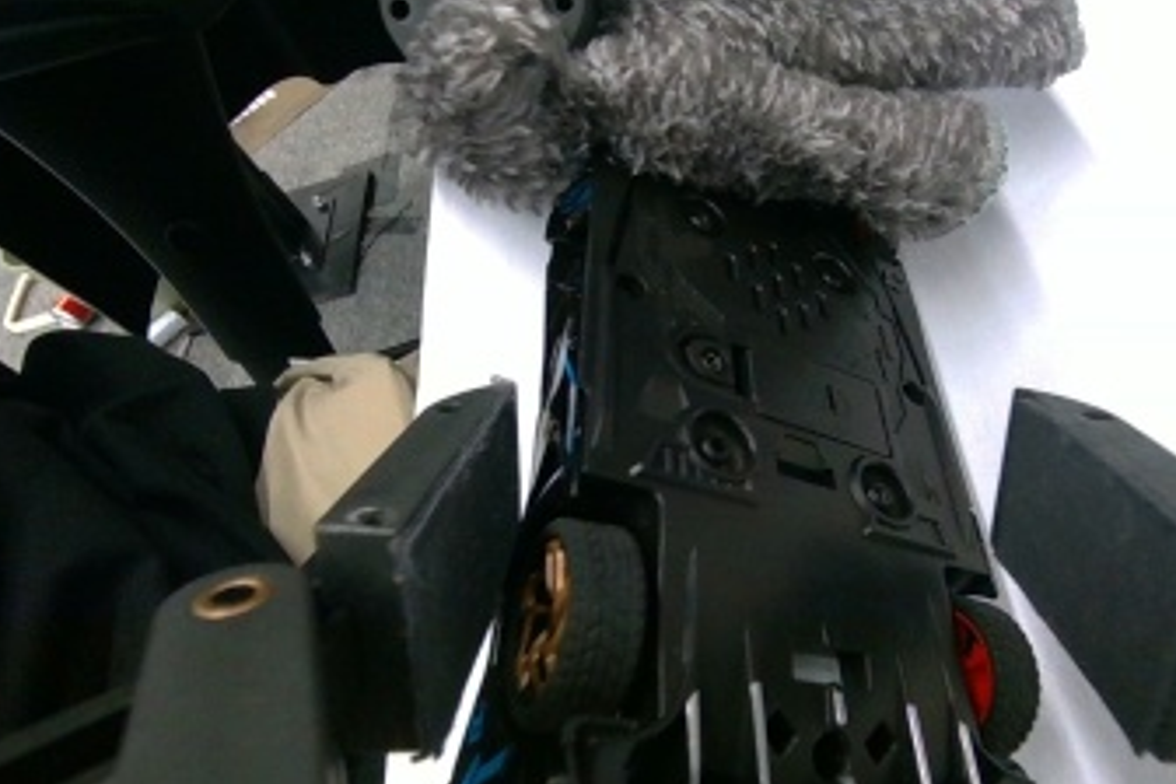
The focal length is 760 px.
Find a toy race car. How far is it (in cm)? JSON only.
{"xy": [761, 649], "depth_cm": 7.3}
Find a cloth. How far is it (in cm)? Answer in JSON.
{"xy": [764, 82], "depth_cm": 12.8}
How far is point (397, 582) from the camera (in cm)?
6.3
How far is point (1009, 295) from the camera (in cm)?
16.2
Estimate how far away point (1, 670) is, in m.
0.20
